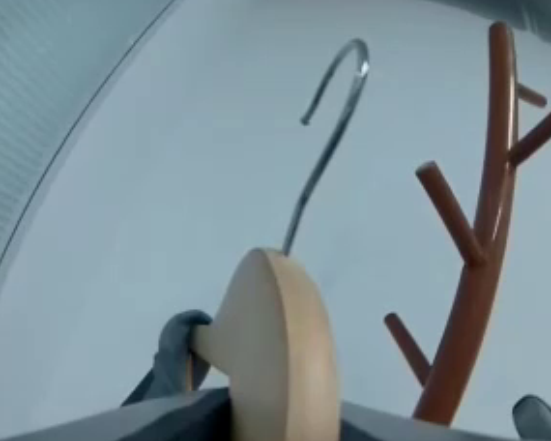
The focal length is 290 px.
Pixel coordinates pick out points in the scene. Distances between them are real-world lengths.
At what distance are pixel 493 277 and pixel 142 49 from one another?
0.767m

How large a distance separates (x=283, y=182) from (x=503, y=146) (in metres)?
0.510

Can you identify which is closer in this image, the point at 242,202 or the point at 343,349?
the point at 343,349

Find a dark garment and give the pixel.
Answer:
(176, 351)

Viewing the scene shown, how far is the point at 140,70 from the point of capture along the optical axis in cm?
61.1

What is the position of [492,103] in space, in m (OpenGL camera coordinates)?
(0.206, 0.113, -0.239)

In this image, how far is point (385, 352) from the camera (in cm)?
53.8

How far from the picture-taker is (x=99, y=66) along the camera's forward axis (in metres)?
0.522

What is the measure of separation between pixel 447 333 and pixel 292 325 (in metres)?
0.186

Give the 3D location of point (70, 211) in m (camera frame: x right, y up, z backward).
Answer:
(-0.443, 0.026, -0.542)

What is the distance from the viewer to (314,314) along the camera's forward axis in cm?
8.1

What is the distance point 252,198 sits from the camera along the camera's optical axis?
0.692 m

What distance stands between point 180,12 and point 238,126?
345mm

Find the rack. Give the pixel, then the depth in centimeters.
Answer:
(476, 265), 19.9 centimeters

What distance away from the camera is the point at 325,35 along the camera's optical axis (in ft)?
2.864

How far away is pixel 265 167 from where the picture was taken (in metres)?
0.720

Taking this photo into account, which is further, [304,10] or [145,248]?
[304,10]

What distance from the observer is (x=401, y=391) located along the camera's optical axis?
0.504m

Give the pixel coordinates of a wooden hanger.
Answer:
[281, 374]

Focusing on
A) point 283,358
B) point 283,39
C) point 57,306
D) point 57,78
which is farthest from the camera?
point 283,39
